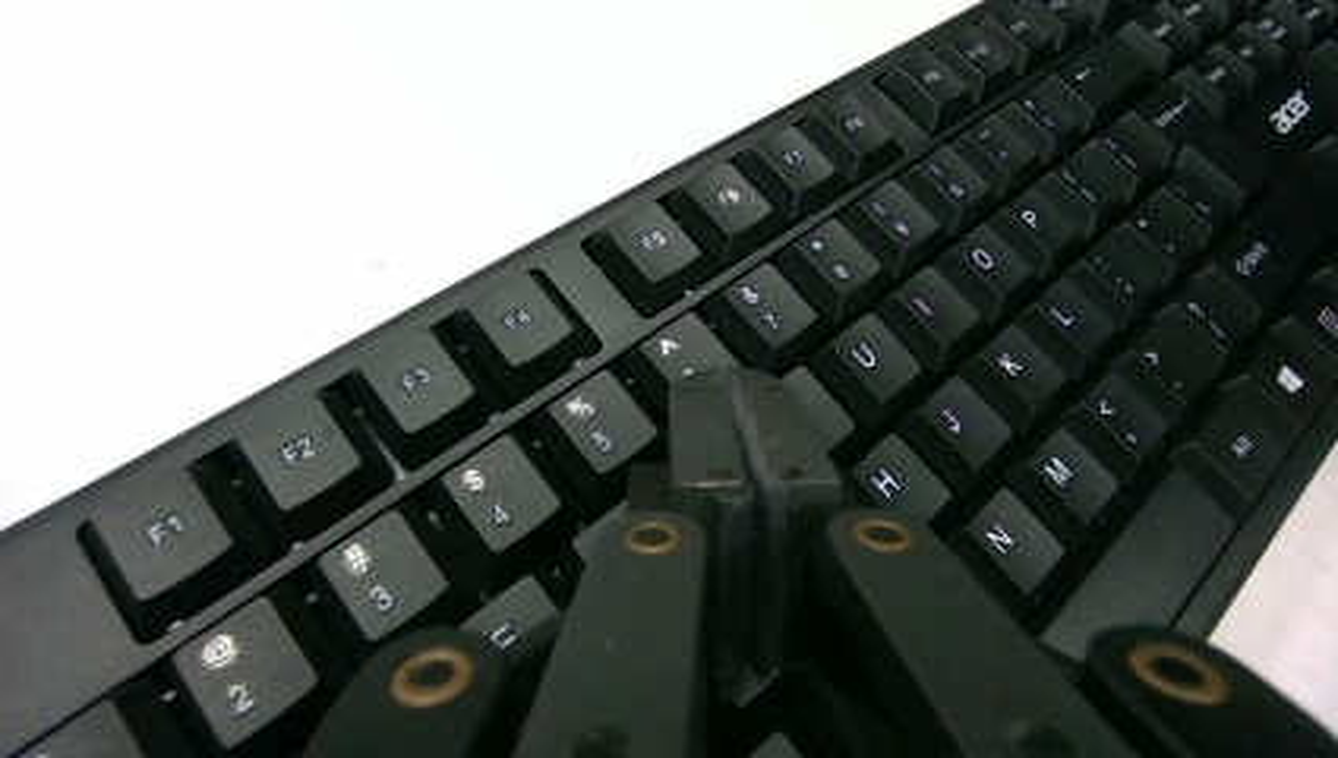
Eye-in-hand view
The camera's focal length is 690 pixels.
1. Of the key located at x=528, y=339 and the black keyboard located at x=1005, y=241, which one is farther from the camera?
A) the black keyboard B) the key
A) the black keyboard
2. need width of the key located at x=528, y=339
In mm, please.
17 mm
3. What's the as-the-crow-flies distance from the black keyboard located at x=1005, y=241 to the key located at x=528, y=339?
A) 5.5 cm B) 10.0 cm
B) 10.0 cm
